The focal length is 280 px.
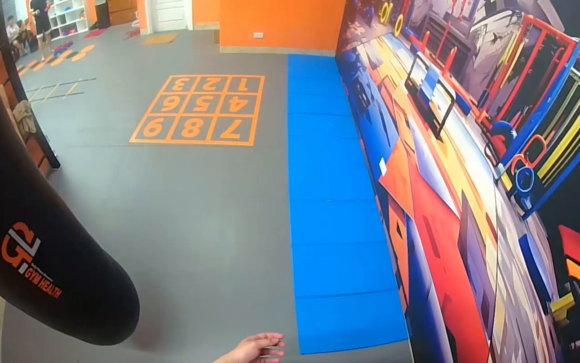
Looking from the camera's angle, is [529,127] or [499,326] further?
[499,326]

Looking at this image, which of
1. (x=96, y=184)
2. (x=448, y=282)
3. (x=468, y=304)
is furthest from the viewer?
(x=96, y=184)

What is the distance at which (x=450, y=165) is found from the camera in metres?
1.03

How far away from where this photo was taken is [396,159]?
159.2cm

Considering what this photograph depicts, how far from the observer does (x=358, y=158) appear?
7.008ft

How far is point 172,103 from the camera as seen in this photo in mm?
2541

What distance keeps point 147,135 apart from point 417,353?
2.58 metres

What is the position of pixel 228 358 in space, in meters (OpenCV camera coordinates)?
(-0.142, 0.373, 0.491)

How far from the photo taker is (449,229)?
1.02 meters

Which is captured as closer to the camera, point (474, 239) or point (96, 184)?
point (474, 239)

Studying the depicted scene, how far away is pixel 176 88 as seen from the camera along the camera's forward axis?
2700 millimetres

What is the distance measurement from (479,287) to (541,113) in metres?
0.65

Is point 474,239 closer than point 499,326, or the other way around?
point 499,326

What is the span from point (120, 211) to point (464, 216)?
6.543 ft

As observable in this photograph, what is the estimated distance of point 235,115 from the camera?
248.6cm

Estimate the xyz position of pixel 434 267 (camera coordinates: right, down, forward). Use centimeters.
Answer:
(66.4, 41.5, 112.1)

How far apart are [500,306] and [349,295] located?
89.2 cm

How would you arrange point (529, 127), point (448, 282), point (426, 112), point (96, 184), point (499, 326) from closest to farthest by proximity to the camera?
point (529, 127) < point (499, 326) < point (448, 282) < point (426, 112) < point (96, 184)

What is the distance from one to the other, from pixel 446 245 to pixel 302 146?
4.685 ft

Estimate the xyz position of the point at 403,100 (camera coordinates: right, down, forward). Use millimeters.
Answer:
(655, -474, 1467)

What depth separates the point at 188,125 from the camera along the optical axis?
230.5cm

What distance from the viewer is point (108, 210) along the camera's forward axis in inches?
64.62

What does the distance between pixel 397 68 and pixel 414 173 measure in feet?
2.27
